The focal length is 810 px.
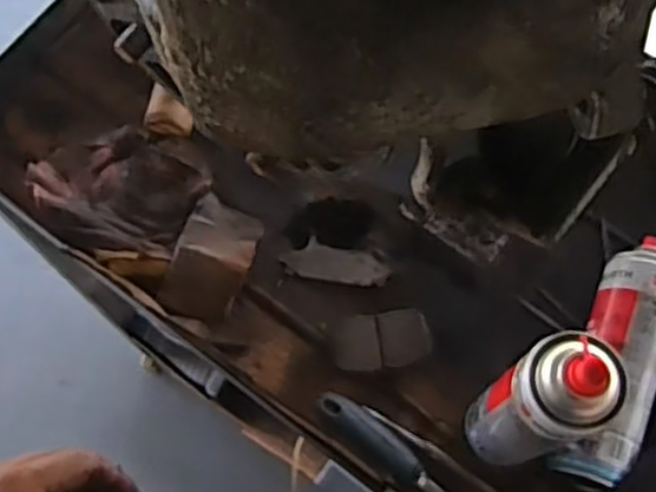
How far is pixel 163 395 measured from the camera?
141.6cm

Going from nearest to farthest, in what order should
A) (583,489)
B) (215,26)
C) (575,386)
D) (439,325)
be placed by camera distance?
(215,26) < (575,386) < (583,489) < (439,325)

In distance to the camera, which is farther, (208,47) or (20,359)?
(20,359)

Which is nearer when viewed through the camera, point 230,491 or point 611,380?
point 611,380

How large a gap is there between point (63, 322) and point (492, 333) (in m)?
1.035

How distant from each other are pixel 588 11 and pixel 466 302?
566 millimetres

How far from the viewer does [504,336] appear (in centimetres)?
69.6

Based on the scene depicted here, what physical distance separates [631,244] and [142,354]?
96.3 cm

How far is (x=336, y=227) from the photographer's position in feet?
2.447

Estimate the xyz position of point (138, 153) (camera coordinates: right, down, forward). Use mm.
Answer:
(-176, -85, 760)

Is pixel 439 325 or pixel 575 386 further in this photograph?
pixel 439 325

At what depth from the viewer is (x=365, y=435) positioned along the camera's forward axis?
65.4cm

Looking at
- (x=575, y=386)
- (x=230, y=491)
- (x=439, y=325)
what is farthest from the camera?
(x=230, y=491)

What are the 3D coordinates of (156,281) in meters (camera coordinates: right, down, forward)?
(-0.154, 0.032, 0.725)

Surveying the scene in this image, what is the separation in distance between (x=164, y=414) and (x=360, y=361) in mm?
821

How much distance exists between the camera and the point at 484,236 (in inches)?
29.06

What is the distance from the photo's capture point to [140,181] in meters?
0.749

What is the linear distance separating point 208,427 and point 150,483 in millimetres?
143

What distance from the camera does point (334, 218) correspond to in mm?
749

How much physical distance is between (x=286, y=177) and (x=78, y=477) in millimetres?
394

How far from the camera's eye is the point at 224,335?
71.0 cm

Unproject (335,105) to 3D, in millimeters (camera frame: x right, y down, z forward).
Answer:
(2, -29, 168)

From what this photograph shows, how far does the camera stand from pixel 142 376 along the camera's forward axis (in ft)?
4.695
